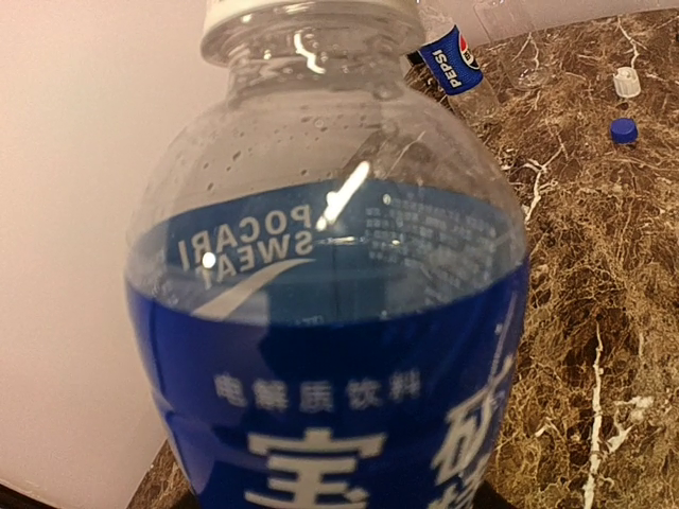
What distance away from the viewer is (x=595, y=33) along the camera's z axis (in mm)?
395

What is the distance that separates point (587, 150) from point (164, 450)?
675mm

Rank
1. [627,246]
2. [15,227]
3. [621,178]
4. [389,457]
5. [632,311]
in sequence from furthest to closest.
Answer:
[15,227] > [621,178] > [627,246] > [632,311] > [389,457]

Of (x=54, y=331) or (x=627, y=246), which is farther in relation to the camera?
(x=54, y=331)

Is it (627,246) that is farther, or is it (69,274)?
(69,274)

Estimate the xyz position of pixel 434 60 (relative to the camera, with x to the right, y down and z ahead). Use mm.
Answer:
(124, -233, 383)

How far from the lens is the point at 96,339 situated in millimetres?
437

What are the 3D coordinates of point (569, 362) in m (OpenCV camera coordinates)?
(0.170, 0.076, 0.214)

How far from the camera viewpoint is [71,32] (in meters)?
0.37

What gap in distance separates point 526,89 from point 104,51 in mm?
617

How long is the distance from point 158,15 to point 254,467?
0.64 meters

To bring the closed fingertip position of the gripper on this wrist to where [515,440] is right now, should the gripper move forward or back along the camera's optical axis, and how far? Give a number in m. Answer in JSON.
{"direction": "forward", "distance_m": 0.115}

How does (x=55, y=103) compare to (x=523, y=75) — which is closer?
(x=55, y=103)

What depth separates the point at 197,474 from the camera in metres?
0.04

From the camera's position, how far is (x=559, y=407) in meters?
0.20

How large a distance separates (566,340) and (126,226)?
1.737 feet

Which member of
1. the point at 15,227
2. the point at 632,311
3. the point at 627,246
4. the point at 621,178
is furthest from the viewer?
the point at 15,227

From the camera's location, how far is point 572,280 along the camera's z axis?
24.8 centimetres

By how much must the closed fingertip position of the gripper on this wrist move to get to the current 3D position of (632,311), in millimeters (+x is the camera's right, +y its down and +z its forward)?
(216, -14, 106)

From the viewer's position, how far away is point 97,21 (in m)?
0.39

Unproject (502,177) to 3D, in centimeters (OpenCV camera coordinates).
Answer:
(18.4, -8.4, 35.6)

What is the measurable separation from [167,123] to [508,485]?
1.916 feet

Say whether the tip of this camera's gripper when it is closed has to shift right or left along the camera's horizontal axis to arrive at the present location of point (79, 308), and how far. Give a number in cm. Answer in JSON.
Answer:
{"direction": "left", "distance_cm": 35.4}

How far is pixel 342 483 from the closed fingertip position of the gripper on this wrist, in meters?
0.06

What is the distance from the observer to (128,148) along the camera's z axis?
45.2 cm

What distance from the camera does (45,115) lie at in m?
0.37

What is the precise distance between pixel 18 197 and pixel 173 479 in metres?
0.44
